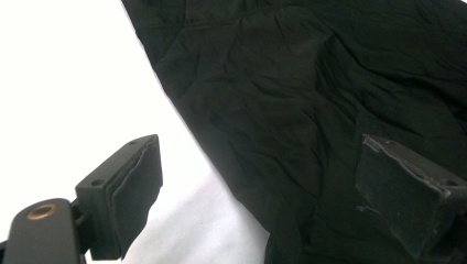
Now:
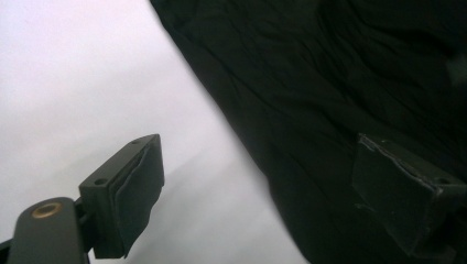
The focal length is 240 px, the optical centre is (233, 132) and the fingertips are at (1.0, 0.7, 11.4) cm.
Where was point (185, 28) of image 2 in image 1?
[188, 93]
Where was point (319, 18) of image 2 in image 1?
[317, 67]
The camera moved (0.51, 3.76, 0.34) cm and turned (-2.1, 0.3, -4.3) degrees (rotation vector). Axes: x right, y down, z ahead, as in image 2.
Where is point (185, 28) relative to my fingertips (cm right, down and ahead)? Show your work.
In image 1: (188, 93)
Lens distortion: small
Corrected for the turn = (188, 93) rotated by (2.1, -0.3, 4.3) degrees = (190, 81)
Disparity in y = 81 - 28 = 53 px
Pixels from centre = 81 - 132 = -51 px
Depth = (focal length · move down - pixels from centre · move ahead) / disparity = (240 · 3.76 - (-51) · 0.34) / 53 = (902.4 - (-17.34)) / 53 = 919.74 / 53 = 17.4 cm
Right of the camera = (x - centre x) · depth / focal length = (185 - 233) · 17.4 / 240 = -3.5 cm
Down from the camera = (y - centre y) · depth / focal length = (28 - 132) · 17.4 / 240 = -7.5 cm
From the fingertips = (right, down, depth) - fingertips = (-3.5, -7.5, 17.4) - (1.0, 0.7, 11.4) = (-4.5, -8.2, 6.0) cm
Between the fingers? no
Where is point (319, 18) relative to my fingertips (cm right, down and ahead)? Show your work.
In image 1: (317, 67)
Lens distortion: small
Corrected for the turn = (317, 67) rotated by (2.1, -0.3, 4.3) degrees = (321, 64)
Disparity in y = 64 - 18 = 46 px
Pixels from centre = 64 - 132 = -68 px
Depth = (focal length · move down - pixels from centre · move ahead) / disparity = (240 · 3.76 - (-68) · 0.34) / 46 = (902.4 - (-23.12)) / 46 = 925.52 / 46 = 20.1 cm
Right of the camera ≈ 7.3 cm
Down from the camera ≈ -9.7 cm
From the fingertips = (right, down, depth) - fingertips = (7.3, -9.7, 20.1) - (1.0, 0.7, 11.4) = (6.3, -10.4, 8.7) cm
Between the fingers? no
